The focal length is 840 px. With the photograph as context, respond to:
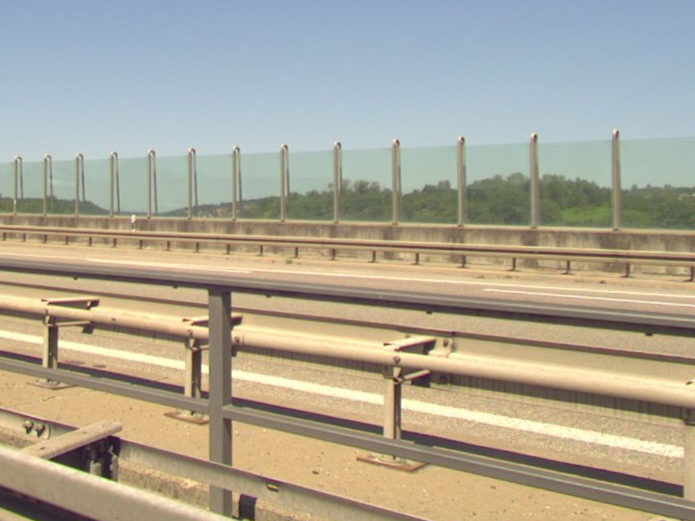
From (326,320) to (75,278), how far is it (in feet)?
24.8

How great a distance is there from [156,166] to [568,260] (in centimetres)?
1507

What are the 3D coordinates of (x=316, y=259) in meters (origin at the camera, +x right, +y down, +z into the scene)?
(-0.98, -0.03, 26.29)

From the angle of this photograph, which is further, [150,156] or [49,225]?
[49,225]

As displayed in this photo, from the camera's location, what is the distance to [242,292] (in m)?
15.3

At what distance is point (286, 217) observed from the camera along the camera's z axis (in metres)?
27.5

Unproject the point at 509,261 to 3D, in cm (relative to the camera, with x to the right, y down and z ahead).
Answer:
(423, -3, 2416)

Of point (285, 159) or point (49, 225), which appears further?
point (49, 225)

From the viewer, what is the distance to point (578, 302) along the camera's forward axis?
51.8 feet

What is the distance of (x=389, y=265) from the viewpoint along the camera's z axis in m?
24.3

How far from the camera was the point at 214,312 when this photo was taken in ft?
39.0

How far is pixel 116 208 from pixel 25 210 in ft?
19.1

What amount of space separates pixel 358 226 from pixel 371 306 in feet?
42.0

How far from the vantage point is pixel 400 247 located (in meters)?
24.4

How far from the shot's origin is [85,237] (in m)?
30.6

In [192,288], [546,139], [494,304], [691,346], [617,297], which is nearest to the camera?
[691,346]

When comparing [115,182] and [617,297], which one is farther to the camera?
[115,182]

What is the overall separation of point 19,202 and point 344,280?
20.6 meters

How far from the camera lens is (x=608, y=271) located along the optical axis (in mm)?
23068

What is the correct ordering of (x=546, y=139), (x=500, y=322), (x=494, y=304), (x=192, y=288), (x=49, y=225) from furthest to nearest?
(x=49, y=225)
(x=546, y=139)
(x=192, y=288)
(x=494, y=304)
(x=500, y=322)

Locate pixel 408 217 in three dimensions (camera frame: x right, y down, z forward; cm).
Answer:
(172, -125, 2590)

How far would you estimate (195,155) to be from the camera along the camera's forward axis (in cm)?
2952

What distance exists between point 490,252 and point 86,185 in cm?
1712
